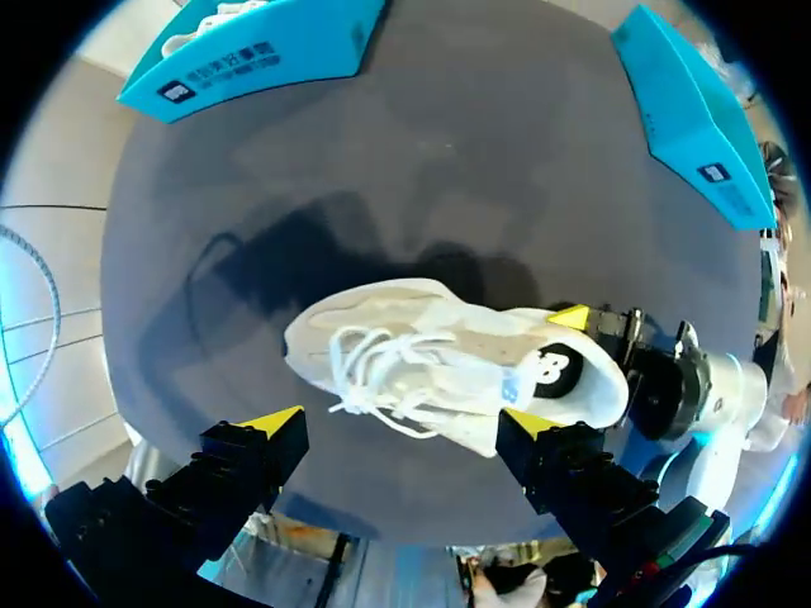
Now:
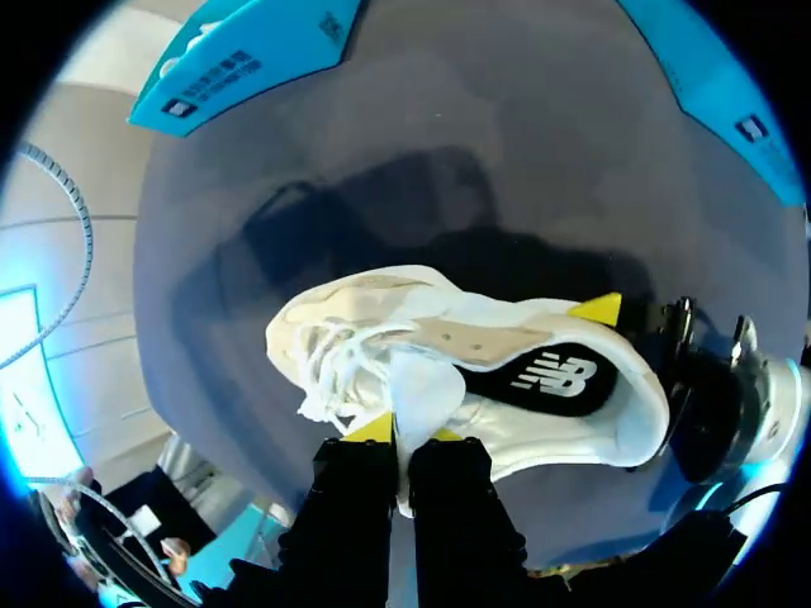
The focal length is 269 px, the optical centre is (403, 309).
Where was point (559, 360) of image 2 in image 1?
[540, 355]
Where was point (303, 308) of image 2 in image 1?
[330, 314]
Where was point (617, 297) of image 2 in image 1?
[585, 308]
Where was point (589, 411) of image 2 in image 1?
[563, 393]
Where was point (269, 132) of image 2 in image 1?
[275, 134]
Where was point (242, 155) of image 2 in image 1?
[243, 154]
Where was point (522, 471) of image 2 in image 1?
hidden
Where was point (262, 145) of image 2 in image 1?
[267, 147]
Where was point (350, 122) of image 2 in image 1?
[364, 139]
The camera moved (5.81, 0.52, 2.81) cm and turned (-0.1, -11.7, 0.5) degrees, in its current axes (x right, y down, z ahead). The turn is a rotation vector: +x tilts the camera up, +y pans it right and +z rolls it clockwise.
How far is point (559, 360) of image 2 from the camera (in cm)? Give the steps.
Match in image 1: (540, 355)
Lens distortion: too large to triangulate
Estimated depth ~ 15.8 cm
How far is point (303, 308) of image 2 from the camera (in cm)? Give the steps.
Match in image 1: (330, 314)
Lens distortion: small
Without the rotation = (330, 314) rotated by (0.1, 11.7, -0.5) degrees = (387, 314)
Disparity in x = 387 - 303 = 84 px
Pixels from centre = 387 - 403 = -16 px
Depth = (focal length * move right - pixels from centre * move ahead) / disparity = (269 * 5.81 - (-16) * 2.81) / 84 = (1562.89 - (-44.96)) / 84 = 1607.85 / 84 = 19.1 cm
